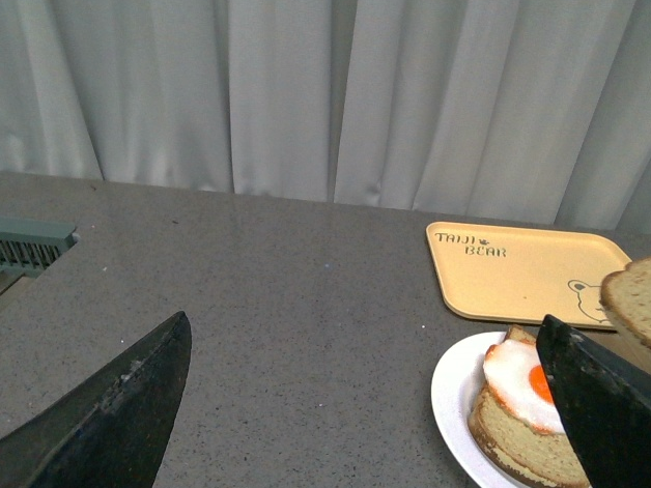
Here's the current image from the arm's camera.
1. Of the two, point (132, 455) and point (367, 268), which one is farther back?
point (367, 268)
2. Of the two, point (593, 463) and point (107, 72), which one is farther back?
point (107, 72)
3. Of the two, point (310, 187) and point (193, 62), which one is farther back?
point (310, 187)
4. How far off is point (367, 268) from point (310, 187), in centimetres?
22.2 centimetres
